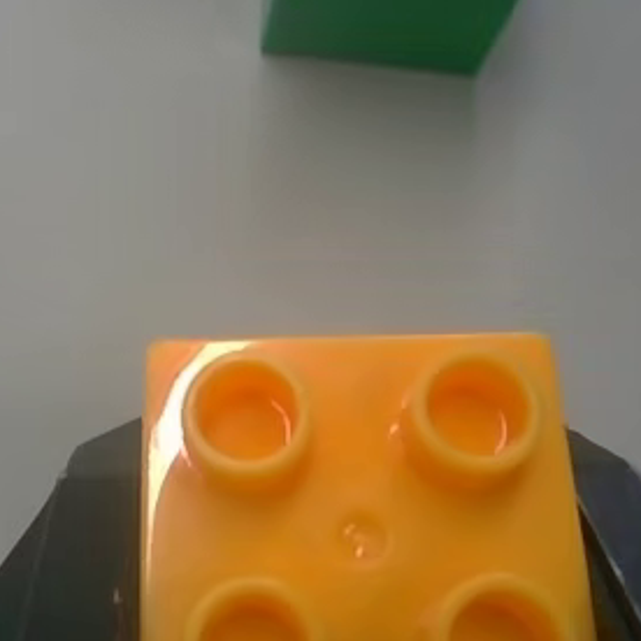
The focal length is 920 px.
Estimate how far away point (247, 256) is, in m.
0.117
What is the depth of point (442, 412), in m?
0.074
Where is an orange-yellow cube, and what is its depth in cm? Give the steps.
Pixel: (368, 605)
Edges: (142, 559), (583, 553)
Size in pixels = sqrt((583 - 142)**2 + (559 - 553)**2) = 441 px
Physical size ~ 3.4 cm
Depth = focal length * physical size / size in pixels = 920 * 3.4 / 441 = 7.1 cm
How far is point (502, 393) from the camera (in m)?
0.073
